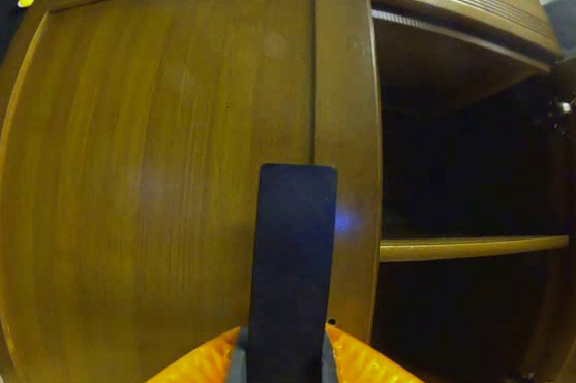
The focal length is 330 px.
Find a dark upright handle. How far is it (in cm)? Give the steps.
Pixel: (293, 258)
Edges: (250, 296), (328, 303)
Apparent size = √((328 - 250)² + (303 - 296)²) = 78 px
Real size ≈ 2.8 cm
Depth = focal length × real size / apparent size = 330 × 2.8 / 78 = 11.8 cm
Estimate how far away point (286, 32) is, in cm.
16.6
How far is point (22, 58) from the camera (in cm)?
18.0
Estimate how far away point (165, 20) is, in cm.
17.5
